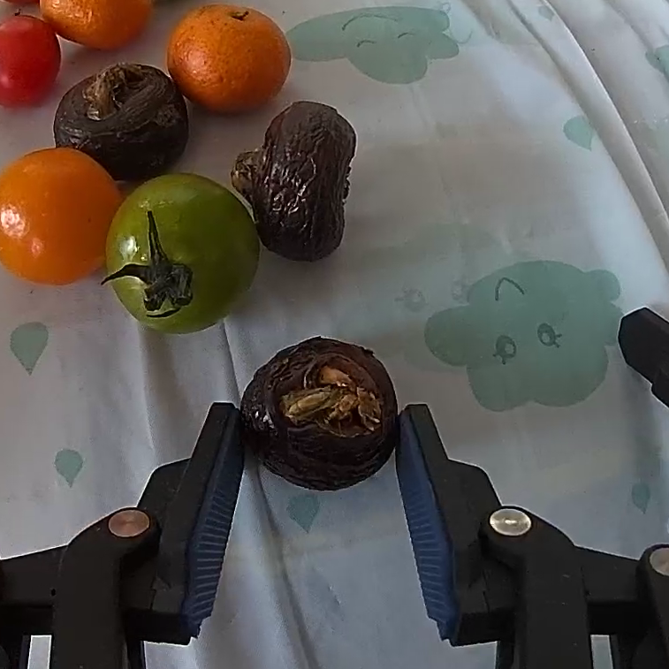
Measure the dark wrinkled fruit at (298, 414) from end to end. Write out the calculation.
Actual span ≈ 3.3 cm
Edge pixels: (242, 414), (397, 414)
Apparent span = 397 − 242 = 155 px
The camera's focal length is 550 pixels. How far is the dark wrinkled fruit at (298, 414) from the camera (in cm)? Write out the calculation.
Distance = focal length × actual span ÷ apparent span = 550 × 3.3 ÷ 155 = 11.7 cm
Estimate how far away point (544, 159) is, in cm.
17.3
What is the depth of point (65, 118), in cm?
13.4
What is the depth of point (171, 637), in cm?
6.3
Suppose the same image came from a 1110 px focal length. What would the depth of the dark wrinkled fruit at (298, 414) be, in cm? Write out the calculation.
Distance = focal length × actual span ÷ apparent span = 1110 × 3.3 ÷ 155 = 23.6 cm
